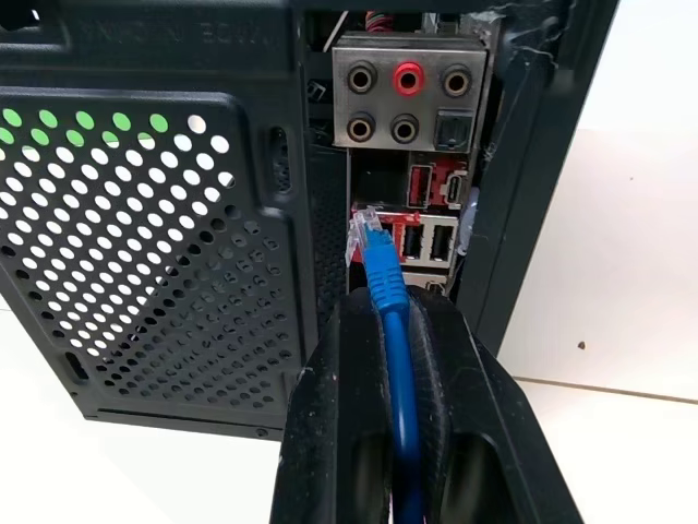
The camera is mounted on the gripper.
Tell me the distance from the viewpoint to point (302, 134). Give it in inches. Its depth is about 4 in.
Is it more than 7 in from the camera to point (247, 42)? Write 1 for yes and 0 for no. 0
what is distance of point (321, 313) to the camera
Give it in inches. Its depth is about 6 in.
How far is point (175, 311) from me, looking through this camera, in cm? 16 cm or so.
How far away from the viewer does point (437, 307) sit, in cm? 8 cm or so.
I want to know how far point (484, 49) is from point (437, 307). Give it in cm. Around 6 cm.
